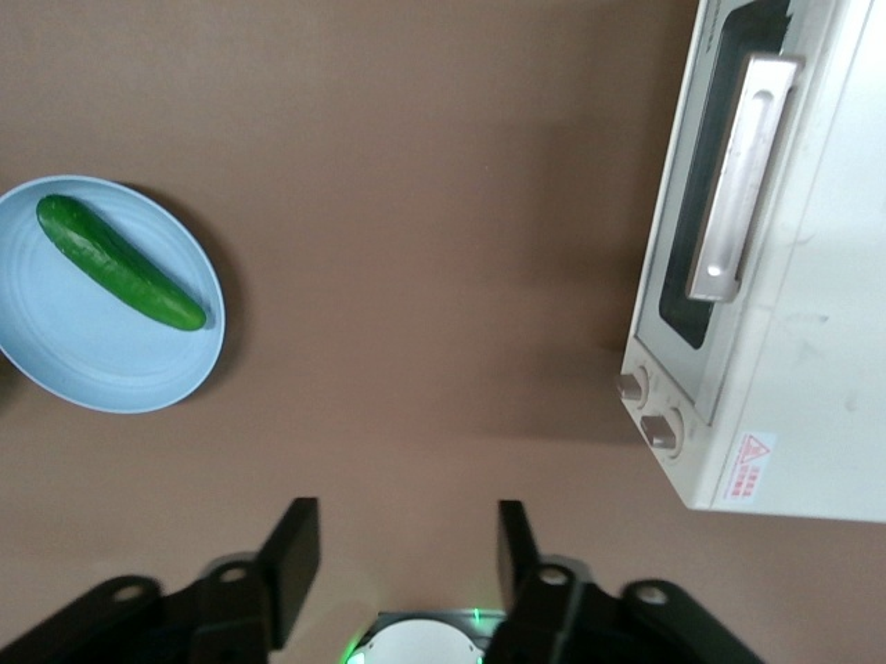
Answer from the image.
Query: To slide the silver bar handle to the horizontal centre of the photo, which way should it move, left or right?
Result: Left.
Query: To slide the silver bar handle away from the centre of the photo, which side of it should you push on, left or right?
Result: Left.
